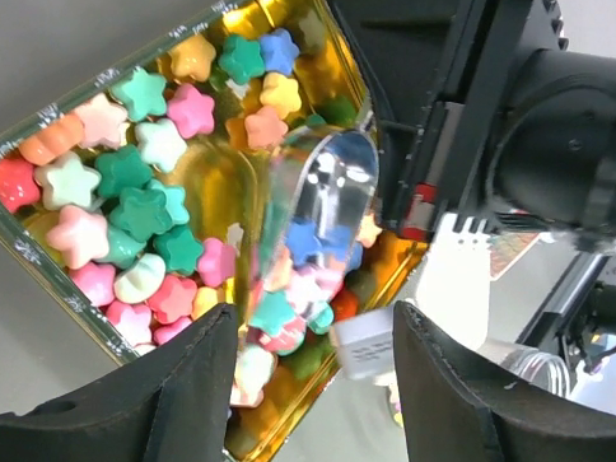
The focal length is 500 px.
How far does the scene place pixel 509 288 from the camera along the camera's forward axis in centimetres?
48.6

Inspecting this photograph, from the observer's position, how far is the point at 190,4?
0.241m

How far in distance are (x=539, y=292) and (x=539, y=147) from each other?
1.399 feet

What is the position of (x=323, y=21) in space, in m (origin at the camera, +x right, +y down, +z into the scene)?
(0.008, -0.106, 0.256)

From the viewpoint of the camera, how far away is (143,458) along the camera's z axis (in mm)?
71

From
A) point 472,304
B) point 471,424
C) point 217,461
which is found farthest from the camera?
point 472,304

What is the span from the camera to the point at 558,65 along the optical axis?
0.524ft

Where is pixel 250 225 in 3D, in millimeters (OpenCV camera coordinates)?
(-28, -2, 244)

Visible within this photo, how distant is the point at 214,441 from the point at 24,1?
0.182 meters

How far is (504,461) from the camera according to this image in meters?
0.060

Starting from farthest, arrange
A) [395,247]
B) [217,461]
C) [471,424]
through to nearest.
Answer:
[395,247] > [217,461] > [471,424]

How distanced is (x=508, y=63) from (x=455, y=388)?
11.4 centimetres

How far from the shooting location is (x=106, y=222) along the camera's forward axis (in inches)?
7.95

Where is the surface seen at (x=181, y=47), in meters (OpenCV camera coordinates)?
(-0.055, -0.080, 0.220)

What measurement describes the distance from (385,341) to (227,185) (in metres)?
0.114

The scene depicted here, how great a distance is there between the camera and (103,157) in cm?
20.3

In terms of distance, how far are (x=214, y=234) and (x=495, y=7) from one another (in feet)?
0.501

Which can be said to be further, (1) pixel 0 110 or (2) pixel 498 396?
(1) pixel 0 110

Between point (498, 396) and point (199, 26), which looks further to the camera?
point (199, 26)

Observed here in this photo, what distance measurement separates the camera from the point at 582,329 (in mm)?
600

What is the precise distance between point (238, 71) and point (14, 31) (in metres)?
0.092

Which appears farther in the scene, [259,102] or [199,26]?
[259,102]

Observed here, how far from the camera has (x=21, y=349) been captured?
0.199 metres
